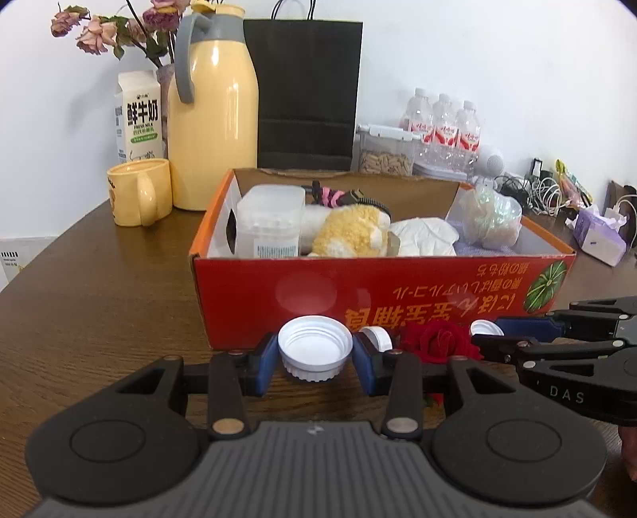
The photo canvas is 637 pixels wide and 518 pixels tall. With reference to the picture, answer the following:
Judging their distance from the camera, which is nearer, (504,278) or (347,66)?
(504,278)

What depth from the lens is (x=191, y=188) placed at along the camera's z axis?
38.2cm

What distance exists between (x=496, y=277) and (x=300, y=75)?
45.3cm

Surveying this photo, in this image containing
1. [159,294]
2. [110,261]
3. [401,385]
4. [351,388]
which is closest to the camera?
[401,385]

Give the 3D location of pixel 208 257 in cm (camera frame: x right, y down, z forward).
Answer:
(-6.2, -0.5, 16.4)

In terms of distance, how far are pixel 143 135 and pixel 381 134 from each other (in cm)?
41.1

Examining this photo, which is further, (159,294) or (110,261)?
(110,261)

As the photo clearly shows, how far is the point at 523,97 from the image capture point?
21.78 inches

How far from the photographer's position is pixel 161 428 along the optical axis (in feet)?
0.175

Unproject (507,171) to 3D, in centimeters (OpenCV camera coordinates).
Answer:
(52.1, -25.9, 66.4)

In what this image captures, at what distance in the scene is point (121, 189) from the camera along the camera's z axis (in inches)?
12.54

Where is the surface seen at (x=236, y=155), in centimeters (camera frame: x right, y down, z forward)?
(-11.1, -15.4, 38.6)

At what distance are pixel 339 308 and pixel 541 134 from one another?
85.5cm

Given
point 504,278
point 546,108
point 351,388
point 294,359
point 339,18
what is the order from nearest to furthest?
1. point 294,359
2. point 351,388
3. point 504,278
4. point 339,18
5. point 546,108

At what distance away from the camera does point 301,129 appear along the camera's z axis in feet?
1.607

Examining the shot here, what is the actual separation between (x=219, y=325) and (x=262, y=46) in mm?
491

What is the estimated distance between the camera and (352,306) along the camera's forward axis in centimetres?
17.9

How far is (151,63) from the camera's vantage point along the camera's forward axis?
0.467 m

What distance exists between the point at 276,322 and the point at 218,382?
9.8cm

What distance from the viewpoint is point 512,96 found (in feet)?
1.818

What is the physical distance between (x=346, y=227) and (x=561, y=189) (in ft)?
2.654

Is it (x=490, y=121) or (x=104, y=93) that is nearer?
(x=104, y=93)

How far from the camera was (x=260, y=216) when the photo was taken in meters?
0.185
